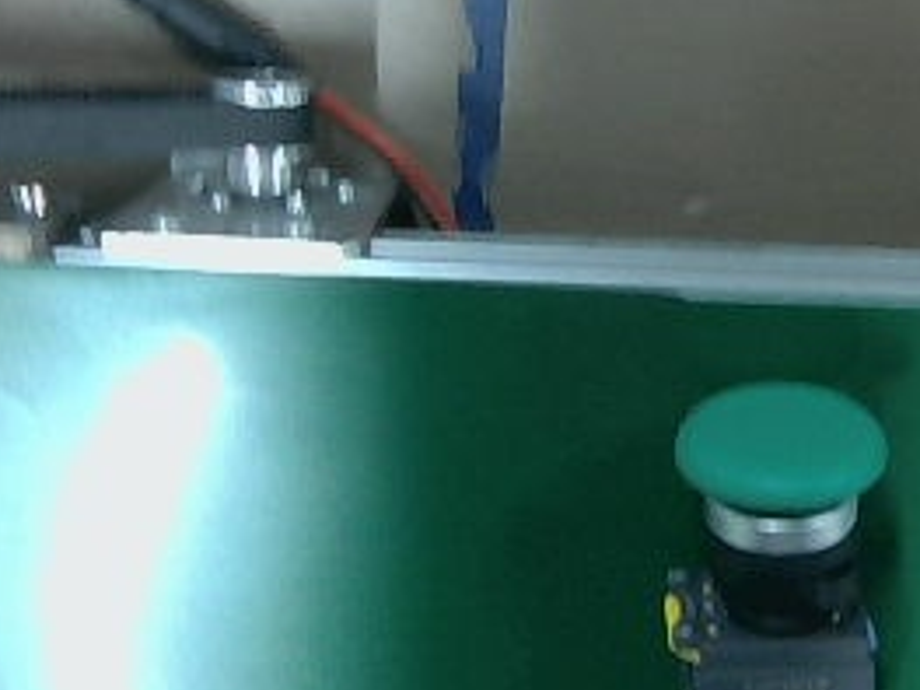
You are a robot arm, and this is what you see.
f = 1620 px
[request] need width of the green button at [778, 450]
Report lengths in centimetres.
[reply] Approximately 2.4 cm.
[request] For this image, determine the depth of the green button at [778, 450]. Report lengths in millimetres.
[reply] Maybe 303 mm.
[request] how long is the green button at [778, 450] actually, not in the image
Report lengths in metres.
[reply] Around 0.039 m, longest side.
